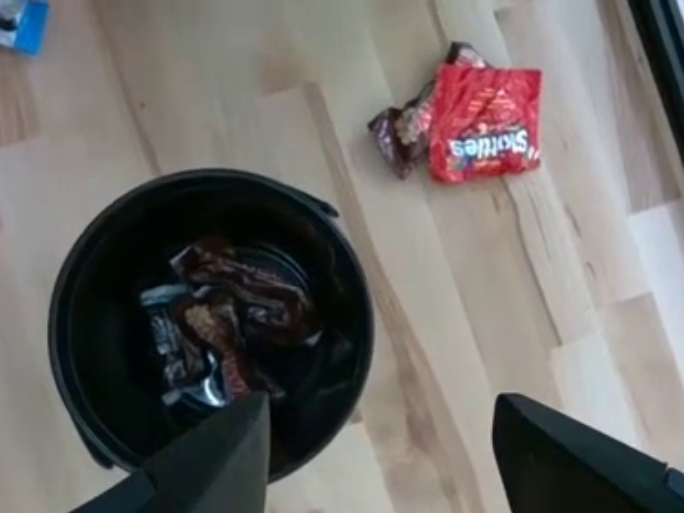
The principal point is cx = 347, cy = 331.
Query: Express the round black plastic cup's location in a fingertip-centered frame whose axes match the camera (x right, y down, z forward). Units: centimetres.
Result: (-8.6, -8.0, 19.1)
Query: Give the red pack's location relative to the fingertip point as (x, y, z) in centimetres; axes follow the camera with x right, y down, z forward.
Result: (8.2, -14.5, 27.8)
